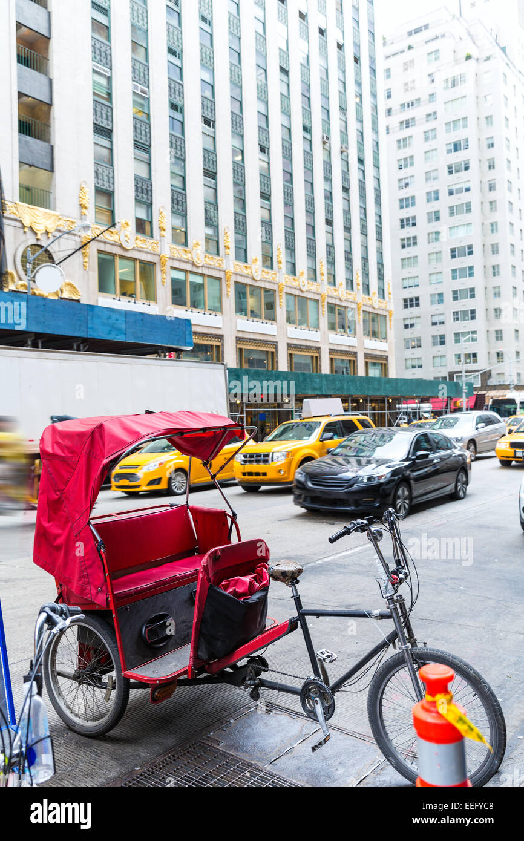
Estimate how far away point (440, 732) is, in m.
2.031
